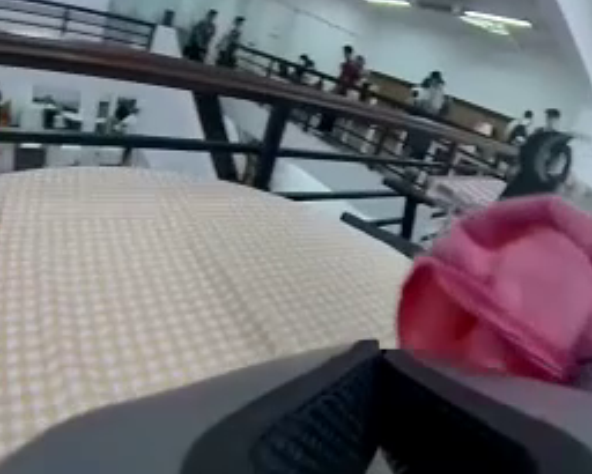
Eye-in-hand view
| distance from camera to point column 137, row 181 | 0.767 meters |
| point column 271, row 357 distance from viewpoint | 0.440 meters |
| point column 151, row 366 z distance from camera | 0.394 meters |
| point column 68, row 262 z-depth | 0.506 meters |
